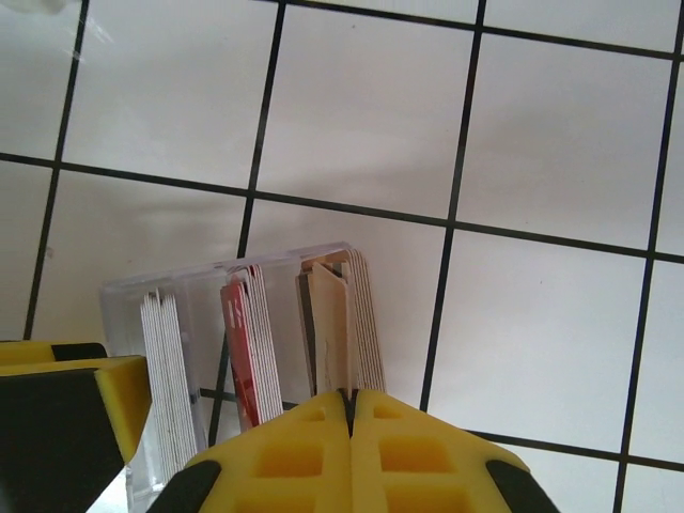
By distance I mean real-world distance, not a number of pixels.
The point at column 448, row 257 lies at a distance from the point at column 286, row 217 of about 8.2 cm.
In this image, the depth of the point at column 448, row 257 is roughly 20.7 cm.
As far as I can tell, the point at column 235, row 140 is 21.0 cm from the camera.
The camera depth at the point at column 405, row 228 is 20.8 cm.
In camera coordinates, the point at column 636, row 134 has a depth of 20.8 cm.
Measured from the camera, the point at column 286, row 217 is 20.9 cm away.
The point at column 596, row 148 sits 20.8 cm from the camera.
